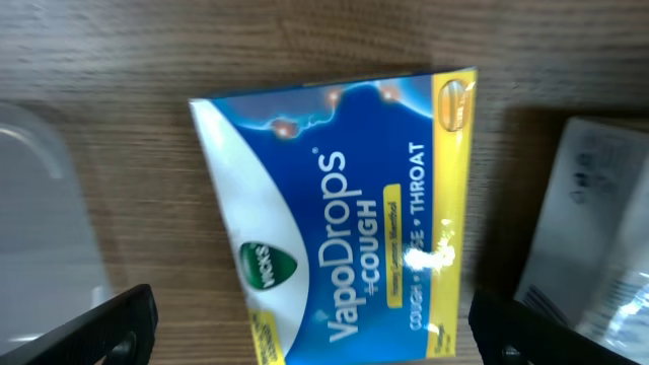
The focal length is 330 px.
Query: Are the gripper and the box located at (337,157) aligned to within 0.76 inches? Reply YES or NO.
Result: NO
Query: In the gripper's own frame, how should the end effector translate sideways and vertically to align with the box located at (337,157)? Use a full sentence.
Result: The in-plane displacement from the gripper axis to the box located at (337,157) amounts to 0.2 inches to the right and 1.4 inches up.
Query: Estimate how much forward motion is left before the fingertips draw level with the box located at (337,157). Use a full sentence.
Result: The fingertips would draw level with the box located at (337,157) after a forward move of 0.8 inches.
